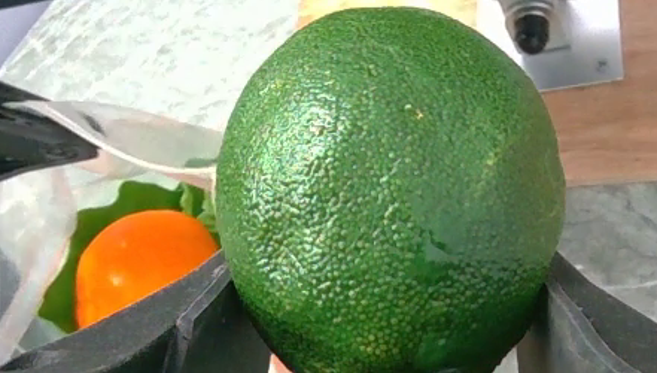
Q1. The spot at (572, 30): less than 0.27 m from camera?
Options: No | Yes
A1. No

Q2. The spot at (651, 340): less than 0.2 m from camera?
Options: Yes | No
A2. Yes

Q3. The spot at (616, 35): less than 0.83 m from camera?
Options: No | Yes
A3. Yes

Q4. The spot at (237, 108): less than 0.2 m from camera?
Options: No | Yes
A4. Yes

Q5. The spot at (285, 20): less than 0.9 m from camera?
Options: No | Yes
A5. Yes

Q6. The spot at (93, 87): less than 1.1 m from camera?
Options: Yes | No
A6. Yes

